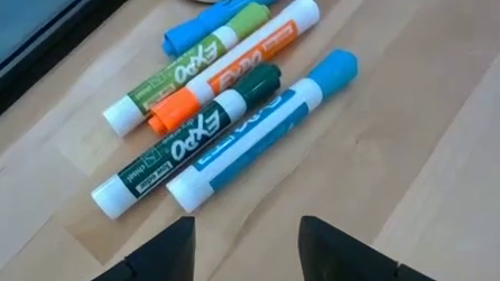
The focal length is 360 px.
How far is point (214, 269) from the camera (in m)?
0.166
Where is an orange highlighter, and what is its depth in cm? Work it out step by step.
Pixel: (299, 16)
Edges: (151, 127), (315, 4)
Apparent span = sqrt((315 - 151)^2 + (127 - 4)^2) = 205 px
Real span ≈ 12.2 cm
Distance from the camera = focal length * real span / apparent span = 360 * 12.2 / 205 = 21.4 cm
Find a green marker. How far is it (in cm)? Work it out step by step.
Pixel: (128, 112)
Edges: (111, 125), (268, 10)
Apparent span = sqrt((268 - 111)^2 + (125 - 10)^2) = 195 px
Real span ≈ 11.9 cm
Distance from the camera = focal length * real span / apparent span = 360 * 11.9 / 195 = 22.0 cm
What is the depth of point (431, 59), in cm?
19.6
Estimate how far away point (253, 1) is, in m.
0.230
